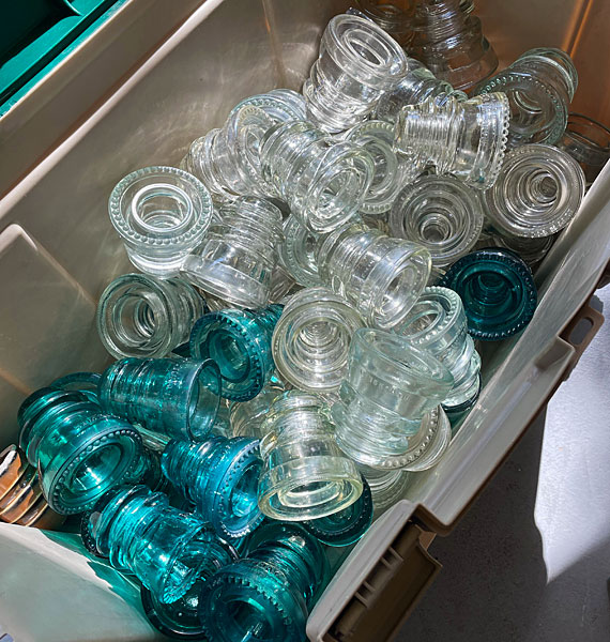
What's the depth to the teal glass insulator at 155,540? 67.0 centimeters
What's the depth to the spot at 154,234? 73.7 centimeters
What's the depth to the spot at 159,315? 77.2 centimeters
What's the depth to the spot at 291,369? 71.1 centimeters
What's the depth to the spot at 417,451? 68.6 centimeters
